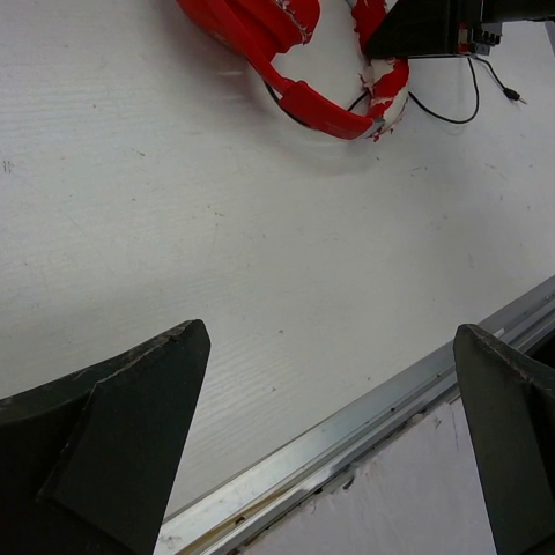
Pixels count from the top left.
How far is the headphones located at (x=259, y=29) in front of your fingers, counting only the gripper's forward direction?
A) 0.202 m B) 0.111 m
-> A) 0.202 m
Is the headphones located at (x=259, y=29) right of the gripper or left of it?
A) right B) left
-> B) left
